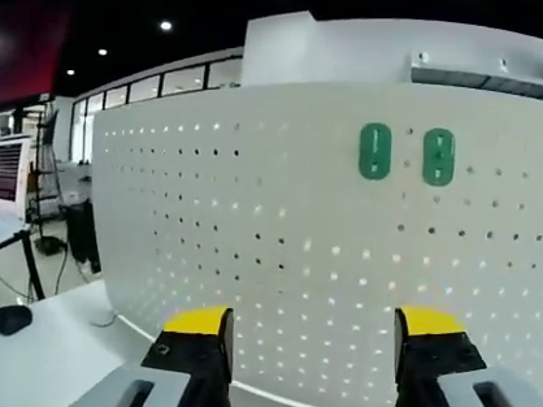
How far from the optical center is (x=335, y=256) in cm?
23.0

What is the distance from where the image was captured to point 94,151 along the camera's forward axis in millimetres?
395

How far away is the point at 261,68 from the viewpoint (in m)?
2.60

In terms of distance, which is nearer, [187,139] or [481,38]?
[187,139]

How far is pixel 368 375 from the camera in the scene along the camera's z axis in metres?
0.23

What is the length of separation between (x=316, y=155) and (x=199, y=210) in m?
0.14

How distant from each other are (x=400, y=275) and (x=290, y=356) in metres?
0.16

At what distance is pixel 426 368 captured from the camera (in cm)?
6.0

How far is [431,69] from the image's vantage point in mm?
1631

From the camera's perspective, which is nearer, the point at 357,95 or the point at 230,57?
the point at 357,95

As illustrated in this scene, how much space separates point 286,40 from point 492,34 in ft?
7.23

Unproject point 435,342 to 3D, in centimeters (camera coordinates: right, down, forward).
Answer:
(5.2, 4.8, 7.1)

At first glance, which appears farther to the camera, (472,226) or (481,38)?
(481,38)

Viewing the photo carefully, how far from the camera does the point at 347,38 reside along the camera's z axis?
7.676 ft

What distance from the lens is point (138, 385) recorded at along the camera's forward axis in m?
0.05

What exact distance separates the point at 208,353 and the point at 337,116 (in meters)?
0.19

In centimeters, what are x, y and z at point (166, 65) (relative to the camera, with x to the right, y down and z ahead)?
(-191.3, -232.6, 412.3)

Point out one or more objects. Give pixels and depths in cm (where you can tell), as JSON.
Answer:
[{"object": "upright white pegboard", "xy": [324, 251], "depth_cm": 23.4}, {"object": "black mouse", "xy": [13, 319]}, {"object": "screen", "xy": [8, 173]}]
